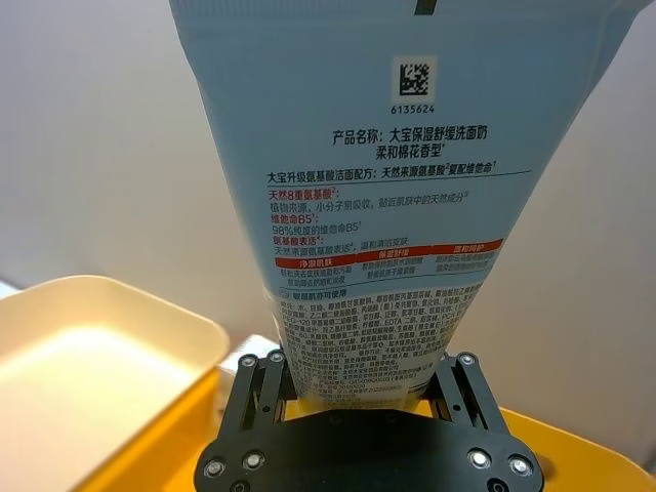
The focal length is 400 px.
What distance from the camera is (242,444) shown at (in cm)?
11.5

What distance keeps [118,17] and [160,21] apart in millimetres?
52

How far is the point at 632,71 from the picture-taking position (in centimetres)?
25.3

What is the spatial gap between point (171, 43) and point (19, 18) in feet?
0.666

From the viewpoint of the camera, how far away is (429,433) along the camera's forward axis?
4.49 inches

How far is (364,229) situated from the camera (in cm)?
8.4

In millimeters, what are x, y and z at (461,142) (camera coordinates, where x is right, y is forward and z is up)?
(25, 76, 19)

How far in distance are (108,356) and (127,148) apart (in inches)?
9.89

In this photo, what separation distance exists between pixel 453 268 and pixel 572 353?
0.945 feet

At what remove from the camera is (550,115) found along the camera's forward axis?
76 mm

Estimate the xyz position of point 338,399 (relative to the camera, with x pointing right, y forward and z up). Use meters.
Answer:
(0.003, 0.126, -0.048)

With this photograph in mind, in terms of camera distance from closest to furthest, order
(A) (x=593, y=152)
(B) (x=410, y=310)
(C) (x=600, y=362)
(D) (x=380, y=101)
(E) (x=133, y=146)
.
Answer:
(D) (x=380, y=101)
(B) (x=410, y=310)
(A) (x=593, y=152)
(C) (x=600, y=362)
(E) (x=133, y=146)

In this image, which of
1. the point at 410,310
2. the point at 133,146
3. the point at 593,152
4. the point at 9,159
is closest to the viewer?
the point at 410,310

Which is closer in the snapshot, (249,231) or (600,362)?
(249,231)

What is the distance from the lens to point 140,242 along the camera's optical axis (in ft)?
1.532

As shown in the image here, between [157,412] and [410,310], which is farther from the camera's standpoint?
[157,412]

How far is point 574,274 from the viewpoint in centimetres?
30.1

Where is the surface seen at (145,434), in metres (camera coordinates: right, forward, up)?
(-0.145, 0.314, -0.148)

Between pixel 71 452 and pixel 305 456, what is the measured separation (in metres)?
0.371

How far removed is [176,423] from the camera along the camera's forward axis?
339 mm

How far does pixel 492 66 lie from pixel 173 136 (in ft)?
1.286

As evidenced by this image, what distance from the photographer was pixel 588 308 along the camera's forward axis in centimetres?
30.4

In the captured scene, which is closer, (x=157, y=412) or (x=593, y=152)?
(x=593, y=152)
